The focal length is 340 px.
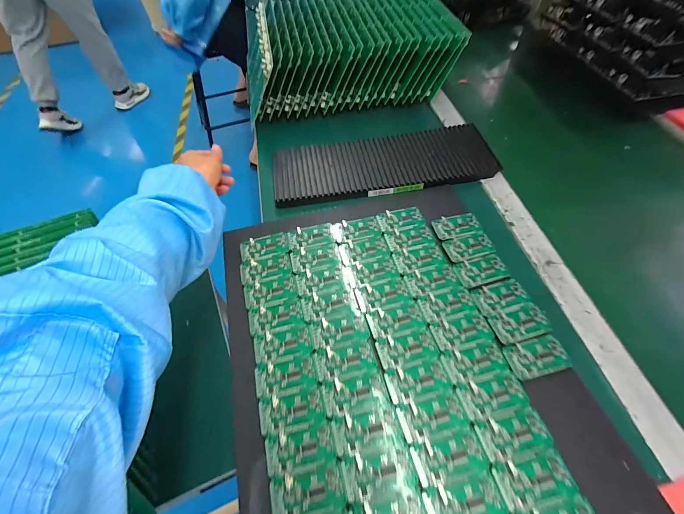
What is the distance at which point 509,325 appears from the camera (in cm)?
44.5

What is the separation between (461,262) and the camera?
0.507 m

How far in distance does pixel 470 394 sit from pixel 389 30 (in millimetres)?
687

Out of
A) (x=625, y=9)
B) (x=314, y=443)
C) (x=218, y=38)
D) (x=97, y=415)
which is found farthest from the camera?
(x=218, y=38)

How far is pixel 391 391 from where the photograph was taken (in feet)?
1.321

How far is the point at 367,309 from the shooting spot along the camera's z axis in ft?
1.537

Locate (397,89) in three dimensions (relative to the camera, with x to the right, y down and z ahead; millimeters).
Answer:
(121, -361, 733)

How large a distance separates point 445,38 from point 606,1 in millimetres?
420

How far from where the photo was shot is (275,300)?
483mm

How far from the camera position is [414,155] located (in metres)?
0.648

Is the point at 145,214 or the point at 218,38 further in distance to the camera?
the point at 218,38

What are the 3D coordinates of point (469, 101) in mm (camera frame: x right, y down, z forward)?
(423, -516, 1123)

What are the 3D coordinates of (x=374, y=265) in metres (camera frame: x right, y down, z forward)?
(0.049, 0.014, 0.511)

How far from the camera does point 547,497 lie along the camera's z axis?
33.1cm

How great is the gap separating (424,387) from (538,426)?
12.6 cm

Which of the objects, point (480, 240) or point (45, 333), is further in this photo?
point (480, 240)

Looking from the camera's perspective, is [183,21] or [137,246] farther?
[183,21]

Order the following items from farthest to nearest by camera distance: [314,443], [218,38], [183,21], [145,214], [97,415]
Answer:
1. [218,38]
2. [183,21]
3. [314,443]
4. [145,214]
5. [97,415]

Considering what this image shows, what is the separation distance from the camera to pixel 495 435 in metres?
0.367

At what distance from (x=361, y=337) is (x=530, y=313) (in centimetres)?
22.9

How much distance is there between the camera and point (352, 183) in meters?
0.608

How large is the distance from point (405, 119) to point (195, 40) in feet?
3.591

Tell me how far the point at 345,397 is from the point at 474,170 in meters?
0.455
